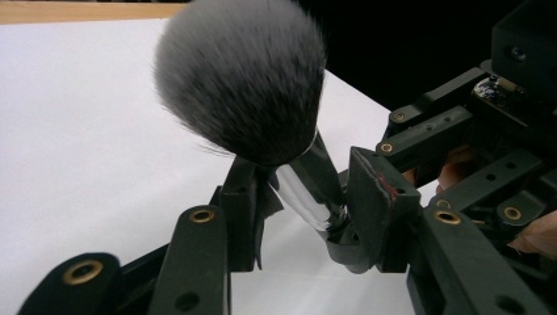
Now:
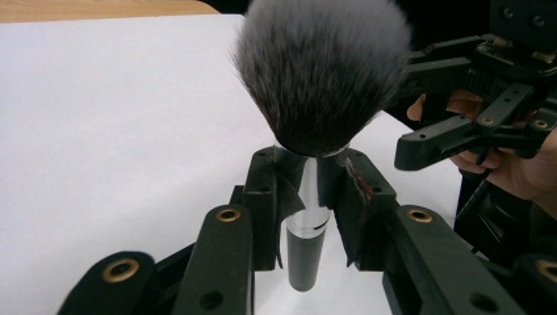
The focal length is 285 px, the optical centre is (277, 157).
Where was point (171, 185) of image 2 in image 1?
[157, 184]
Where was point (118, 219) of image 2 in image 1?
[97, 219]
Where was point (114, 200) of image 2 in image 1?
[95, 198]
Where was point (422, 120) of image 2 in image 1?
moved
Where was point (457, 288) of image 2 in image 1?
on the gripper
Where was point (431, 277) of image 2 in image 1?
on the gripper
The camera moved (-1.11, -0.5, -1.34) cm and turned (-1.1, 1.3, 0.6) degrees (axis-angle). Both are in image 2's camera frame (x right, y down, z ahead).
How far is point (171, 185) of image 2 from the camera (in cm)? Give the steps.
Match in image 1: (157, 184)
Lens distortion: small
Without the rotation = (157, 184) rotated by (1.1, -1.3, -0.6) degrees = (150, 180)
Parallax in x = 150 - 171 = -21 px
Pixels from centre = 150 - 277 = -127 px
Depth = (focal length × move right - pixels from centre × move ahead) / parallax = (285 × (-1.11) - (-127) × (-1.34)) / (-21) = (-316.35 - 170.18) / (-21) = -486.53 / (-21) = 23.2 cm
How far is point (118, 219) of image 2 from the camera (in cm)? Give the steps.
Match in image 1: (97, 219)
Lens distortion: small
Without the rotation = (97, 219) rotated by (1.1, -1.3, -0.6) degrees = (89, 216)
Parallax in x = 89 - 118 = -29 px
Pixels from centre = 89 - 277 = -188 px
Depth = (focal length × move right - pixels from centre × move ahead) / parallax = (285 × (-1.11) - (-188) × (-1.34)) / (-29) = (-316.35 - 251.92) / (-29) = -568.27 / (-29) = 19.6 cm
